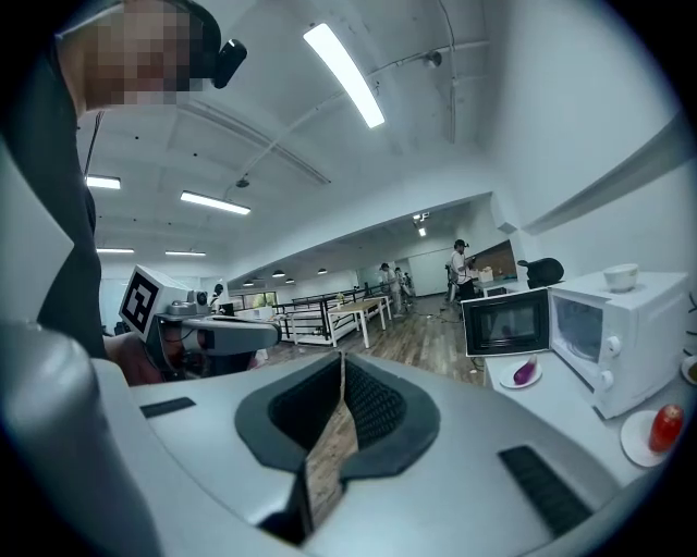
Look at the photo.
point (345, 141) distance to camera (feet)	7.3
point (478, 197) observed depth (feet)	6.7
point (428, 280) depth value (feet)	15.6
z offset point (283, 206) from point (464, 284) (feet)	2.9
